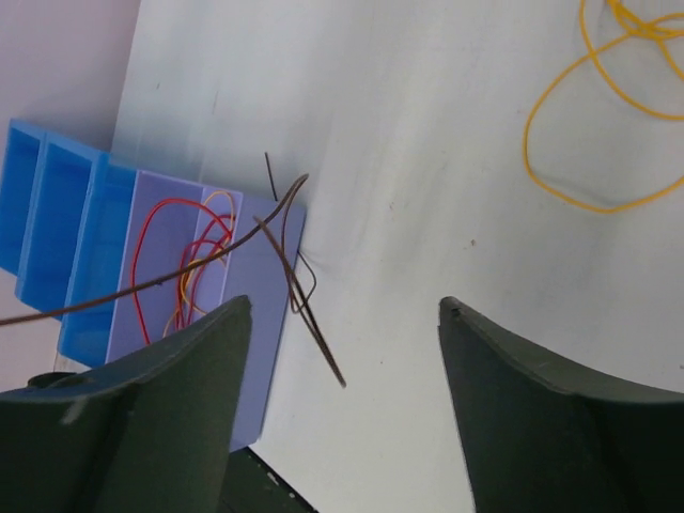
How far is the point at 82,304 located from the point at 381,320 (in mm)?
295

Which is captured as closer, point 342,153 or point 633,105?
point 633,105

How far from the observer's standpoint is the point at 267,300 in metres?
0.352

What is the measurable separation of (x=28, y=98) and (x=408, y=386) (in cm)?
63.3

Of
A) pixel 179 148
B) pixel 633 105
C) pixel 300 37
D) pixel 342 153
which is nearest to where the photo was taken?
pixel 633 105

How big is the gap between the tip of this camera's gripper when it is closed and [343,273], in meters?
0.190

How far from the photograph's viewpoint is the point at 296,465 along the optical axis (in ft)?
1.177

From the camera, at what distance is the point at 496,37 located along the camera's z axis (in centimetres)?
27.4

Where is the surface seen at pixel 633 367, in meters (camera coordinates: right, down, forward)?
(0.151, 0.057, 0.218)

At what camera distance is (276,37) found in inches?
16.03

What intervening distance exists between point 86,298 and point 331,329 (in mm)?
255

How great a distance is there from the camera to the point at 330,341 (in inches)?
13.51

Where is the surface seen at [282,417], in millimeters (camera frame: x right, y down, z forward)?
(-57, 141, 372)

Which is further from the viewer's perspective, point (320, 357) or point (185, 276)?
point (185, 276)

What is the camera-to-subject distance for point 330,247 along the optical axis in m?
0.349

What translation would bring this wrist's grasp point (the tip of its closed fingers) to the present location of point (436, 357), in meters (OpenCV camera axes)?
(0.063, 0.051, 0.137)

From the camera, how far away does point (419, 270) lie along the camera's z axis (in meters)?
0.298

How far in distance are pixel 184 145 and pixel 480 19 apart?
1.173 feet

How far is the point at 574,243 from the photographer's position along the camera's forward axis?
0.783ft

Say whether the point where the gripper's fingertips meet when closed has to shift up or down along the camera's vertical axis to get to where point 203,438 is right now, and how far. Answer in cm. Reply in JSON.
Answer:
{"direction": "down", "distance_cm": 2.7}

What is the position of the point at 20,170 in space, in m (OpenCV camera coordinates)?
(-0.454, -0.123, 0.575)

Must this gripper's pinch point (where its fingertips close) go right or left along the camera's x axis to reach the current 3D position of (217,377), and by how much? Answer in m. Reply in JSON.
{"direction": "left", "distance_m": 0.033}

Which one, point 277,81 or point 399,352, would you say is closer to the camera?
point 399,352

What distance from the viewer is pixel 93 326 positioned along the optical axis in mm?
422

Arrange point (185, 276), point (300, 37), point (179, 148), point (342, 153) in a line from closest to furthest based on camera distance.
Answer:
point (342, 153) → point (300, 37) → point (185, 276) → point (179, 148)

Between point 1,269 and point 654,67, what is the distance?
779mm

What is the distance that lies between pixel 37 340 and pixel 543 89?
787mm
